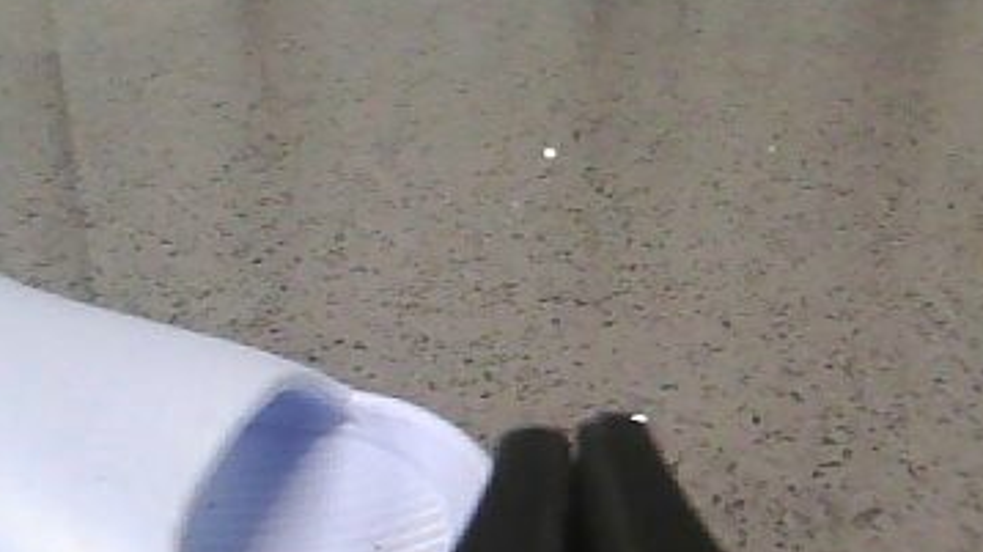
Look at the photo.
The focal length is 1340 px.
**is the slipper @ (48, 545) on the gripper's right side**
No

